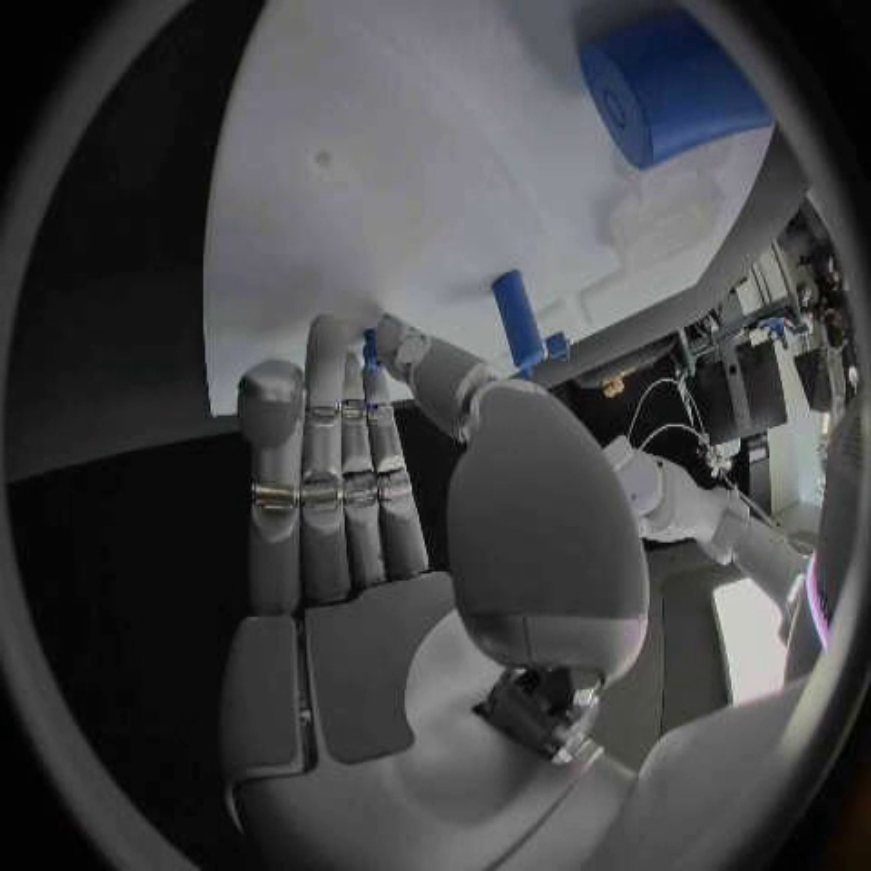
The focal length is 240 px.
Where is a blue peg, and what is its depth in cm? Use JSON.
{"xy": [516, 318], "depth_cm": 10.6}
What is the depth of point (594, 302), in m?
0.178
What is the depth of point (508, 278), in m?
0.109
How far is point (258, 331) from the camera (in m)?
0.097
